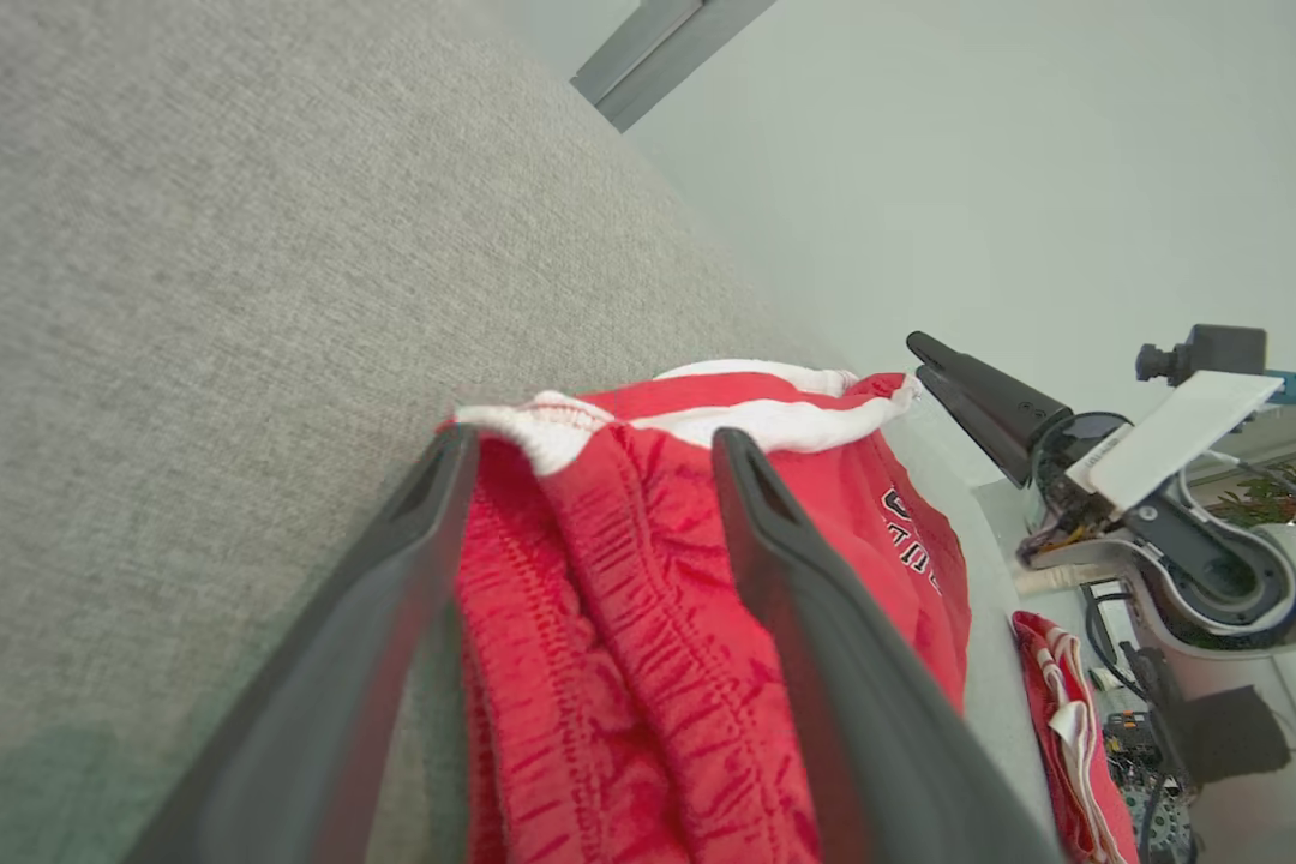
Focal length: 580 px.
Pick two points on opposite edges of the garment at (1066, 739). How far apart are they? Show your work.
True size ≈ 4.0 cm
Opposite edges: (1040, 747), (1099, 730)
Size in pixels = sqrt((1099 - 1040)^2 + (747 - 730)^2) = 61 px
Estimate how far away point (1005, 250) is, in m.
0.663
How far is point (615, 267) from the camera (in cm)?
21.7
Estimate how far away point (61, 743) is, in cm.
7.5
